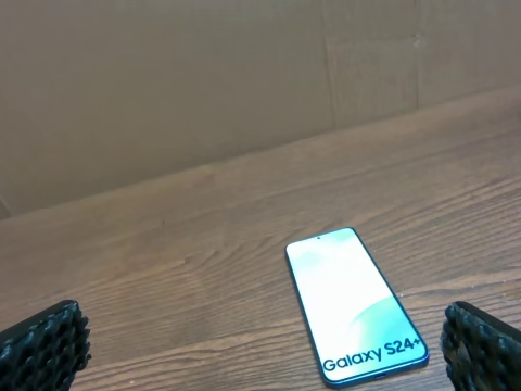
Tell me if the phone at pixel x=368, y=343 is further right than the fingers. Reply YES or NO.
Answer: YES
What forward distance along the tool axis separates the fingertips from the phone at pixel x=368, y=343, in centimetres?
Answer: 11.0
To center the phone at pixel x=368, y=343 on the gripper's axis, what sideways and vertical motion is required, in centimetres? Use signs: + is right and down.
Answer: 8.2, 13.5
